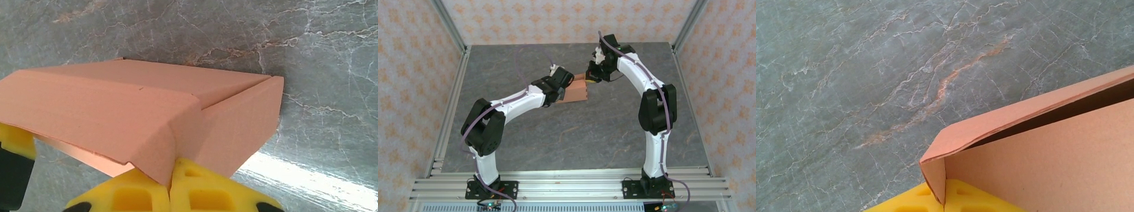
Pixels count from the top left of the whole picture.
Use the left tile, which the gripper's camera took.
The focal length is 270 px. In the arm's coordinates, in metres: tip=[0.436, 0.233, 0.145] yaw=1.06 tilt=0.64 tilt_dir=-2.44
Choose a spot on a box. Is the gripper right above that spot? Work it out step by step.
Box: pixel (121, 108)
Where the gripper would land: (203, 147)
Offset right in the image ≈ -0.018 m
Offset up in the image ≈ 0.021 m
Image right, in the arm's axes = (cos(yaw), sin(yaw)) = (cos(1.06), sin(1.06)) = (0.489, 0.872)
Image up, in the arm's axes = (-sin(yaw), cos(yaw)) = (-0.872, 0.489)
Move = offset right × image right + offset up × image up = -0.018 × (0.489, 0.872) + 0.021 × (-0.872, 0.489) = (-0.027, -0.005) m
Target = tip + move = (0.436, 0.233) + (-0.027, -0.005) = (0.409, 0.228) m
Distance to move = √((-0.027)² + (-0.005)²) = 0.027 m
Lined up (within 0.02 m)? 0.027 ≥ 0.02, so no
